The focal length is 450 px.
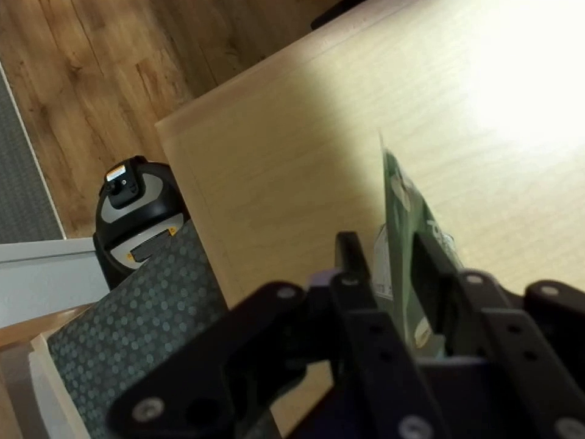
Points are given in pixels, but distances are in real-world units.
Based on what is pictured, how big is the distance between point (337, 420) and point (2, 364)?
930mm

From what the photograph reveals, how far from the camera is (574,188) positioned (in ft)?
0.976

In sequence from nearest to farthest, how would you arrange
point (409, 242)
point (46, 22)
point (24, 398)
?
point (409, 242)
point (24, 398)
point (46, 22)

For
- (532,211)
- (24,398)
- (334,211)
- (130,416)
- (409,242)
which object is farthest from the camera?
(24,398)

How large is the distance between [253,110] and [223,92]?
0.033m

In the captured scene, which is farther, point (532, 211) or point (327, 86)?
point (327, 86)

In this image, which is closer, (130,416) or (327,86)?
(130,416)

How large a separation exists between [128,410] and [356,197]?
27.8 cm

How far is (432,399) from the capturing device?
75 millimetres

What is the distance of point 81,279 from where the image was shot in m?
1.135

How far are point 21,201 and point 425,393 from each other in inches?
62.95

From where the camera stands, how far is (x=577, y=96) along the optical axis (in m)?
0.298

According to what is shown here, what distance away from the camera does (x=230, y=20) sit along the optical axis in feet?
3.941

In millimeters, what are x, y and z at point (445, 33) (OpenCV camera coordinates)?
(112, -137, 325)

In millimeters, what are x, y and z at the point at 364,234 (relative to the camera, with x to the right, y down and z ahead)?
(55, 11, 341)

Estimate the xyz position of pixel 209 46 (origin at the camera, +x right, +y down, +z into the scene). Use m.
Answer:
(-0.224, -0.470, 1.220)

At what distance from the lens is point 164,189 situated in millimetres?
973

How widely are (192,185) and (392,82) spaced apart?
18.5 cm

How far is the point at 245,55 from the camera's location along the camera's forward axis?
1.186 meters

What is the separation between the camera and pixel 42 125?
1395mm

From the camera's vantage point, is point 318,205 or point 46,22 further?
point 46,22

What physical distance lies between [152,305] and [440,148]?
1.855ft

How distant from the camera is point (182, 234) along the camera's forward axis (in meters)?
0.736
